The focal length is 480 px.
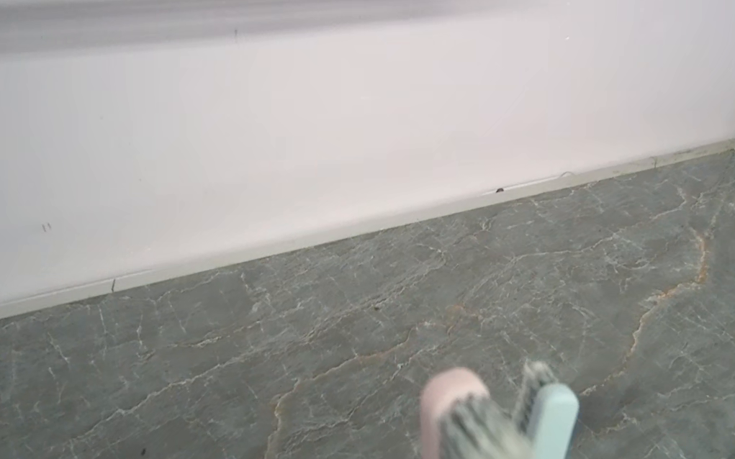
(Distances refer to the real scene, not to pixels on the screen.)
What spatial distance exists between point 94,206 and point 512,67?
1.201ft

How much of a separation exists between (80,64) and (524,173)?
398mm

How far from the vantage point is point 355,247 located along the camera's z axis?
0.432 m

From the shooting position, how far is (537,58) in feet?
1.451

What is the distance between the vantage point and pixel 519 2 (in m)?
0.408

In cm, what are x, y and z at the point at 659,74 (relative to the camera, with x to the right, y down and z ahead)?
(32.5, -16.2, 49.3)

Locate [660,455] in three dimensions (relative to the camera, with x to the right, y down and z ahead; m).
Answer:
(0.179, 0.129, 0.275)

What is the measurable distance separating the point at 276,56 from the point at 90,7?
116 mm

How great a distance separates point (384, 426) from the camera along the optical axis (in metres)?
0.304

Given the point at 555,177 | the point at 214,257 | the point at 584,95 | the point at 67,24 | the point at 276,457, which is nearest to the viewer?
the point at 276,457

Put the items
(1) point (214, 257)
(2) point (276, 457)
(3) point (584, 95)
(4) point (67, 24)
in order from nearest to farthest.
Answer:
(2) point (276, 457), (4) point (67, 24), (1) point (214, 257), (3) point (584, 95)

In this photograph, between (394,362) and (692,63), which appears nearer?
(394,362)

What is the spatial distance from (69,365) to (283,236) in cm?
17.4

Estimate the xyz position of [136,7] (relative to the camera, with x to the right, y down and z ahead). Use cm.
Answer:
(-14.8, -13.7, 34.1)

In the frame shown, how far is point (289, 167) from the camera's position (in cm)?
43.1

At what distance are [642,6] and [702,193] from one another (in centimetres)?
19.4

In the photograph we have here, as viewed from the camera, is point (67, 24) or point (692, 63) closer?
point (67, 24)

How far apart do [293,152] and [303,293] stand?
0.374 feet

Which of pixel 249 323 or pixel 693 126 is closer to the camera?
pixel 249 323

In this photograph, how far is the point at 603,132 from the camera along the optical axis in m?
0.514

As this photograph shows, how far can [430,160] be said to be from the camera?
0.469 m

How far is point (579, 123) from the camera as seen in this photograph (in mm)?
498

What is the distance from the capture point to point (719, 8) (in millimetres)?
468
